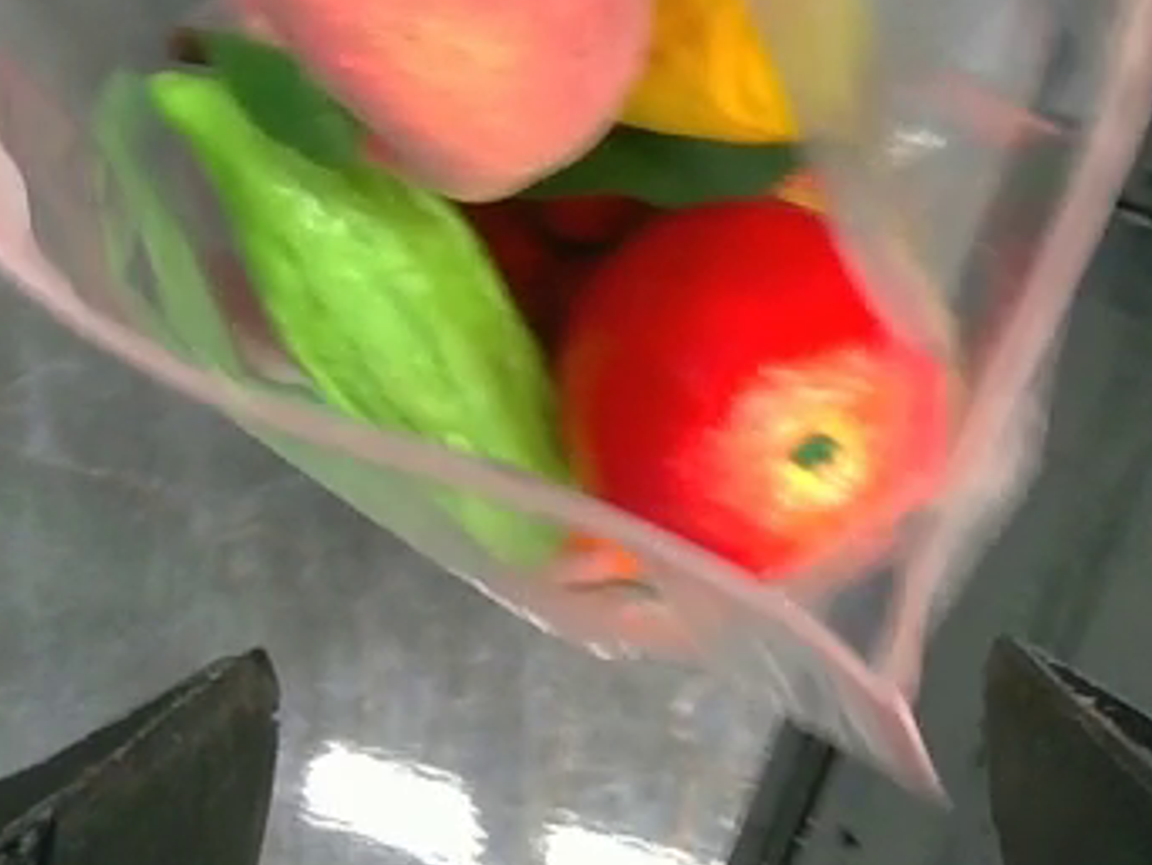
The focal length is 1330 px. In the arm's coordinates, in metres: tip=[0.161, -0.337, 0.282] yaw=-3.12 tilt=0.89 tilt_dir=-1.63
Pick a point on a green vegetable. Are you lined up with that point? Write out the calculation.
Green vegetable: at (395, 311)
Spot straight below the gripper: (553, 584)
Gap right in the image ≈ -0.033 m
Gap up in the image ≈ 0.055 m
Image right, in the arm's axes = (cos(yaw), sin(yaw)) = (cos(-3.12), sin(-3.12)) = (-1.000, -0.022)
Image up, in the arm's axes = (-sin(yaw), cos(yaw)) = (0.022, -1.000)
Move = gap right × image right + gap up × image up = -0.033 × (-1.000, -0.022) + 0.055 × (0.022, -1.000) = (0.034, -0.054) m
Target = tip + move = (0.161, -0.337) + (0.034, -0.054) = (0.195, -0.391) m
Distance to move = √(0.034² + (-0.054)²) = 0.064 m
Lined up (within 0.02 m)? 0.064 ≥ 0.02, so no
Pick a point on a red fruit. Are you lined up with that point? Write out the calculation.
Red fruit: at (746, 408)
Spot straight below the gripper: (553, 584)
Gap right in the image ≈ 0.031 m
Gap up in the image ≈ 0.039 m
Image right, in the arm's axes = (cos(yaw), sin(yaw)) = (cos(-3.12), sin(-3.12)) = (-1.000, -0.022)
Image up, in the arm's axes = (-sin(yaw), cos(yaw)) = (0.022, -1.000)
Move = gap right × image right + gap up × image up = 0.031 × (-1.000, -0.022) + 0.039 × (0.022, -1.000) = (-0.030, -0.040) m
Target = tip + move = (0.161, -0.337) + (-0.030, -0.040) = (0.131, -0.377) m
Distance to move = √((-0.030)² + (-0.040)²) = 0.050 m
Lined up (within 0.02 m)? 0.050 ≥ 0.02, so no
